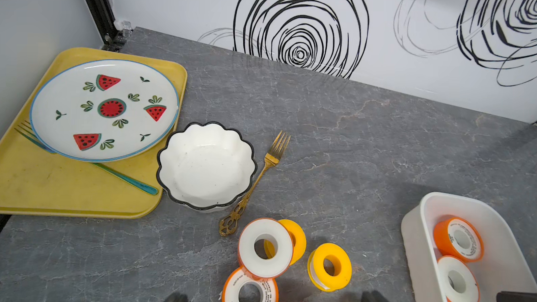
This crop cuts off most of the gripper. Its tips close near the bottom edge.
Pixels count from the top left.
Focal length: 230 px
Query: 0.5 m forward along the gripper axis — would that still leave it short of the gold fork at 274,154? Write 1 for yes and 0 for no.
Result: 0
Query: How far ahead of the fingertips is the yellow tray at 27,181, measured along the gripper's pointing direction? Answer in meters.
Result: 0.208 m
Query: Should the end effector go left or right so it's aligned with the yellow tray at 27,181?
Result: left
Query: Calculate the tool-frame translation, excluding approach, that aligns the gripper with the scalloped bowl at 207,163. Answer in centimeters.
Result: left: 10.8 cm / down: 6.6 cm
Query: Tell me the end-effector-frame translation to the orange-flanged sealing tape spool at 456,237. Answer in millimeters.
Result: right: 311 mm / down: 177 mm / forward: 233 mm
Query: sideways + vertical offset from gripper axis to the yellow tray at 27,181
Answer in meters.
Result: left: 0.336 m / down: 0.061 m
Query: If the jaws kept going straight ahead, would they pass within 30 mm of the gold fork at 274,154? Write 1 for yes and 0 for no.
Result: 0
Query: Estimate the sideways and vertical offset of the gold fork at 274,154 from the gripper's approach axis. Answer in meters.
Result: right: 0.002 m / down: 0.071 m
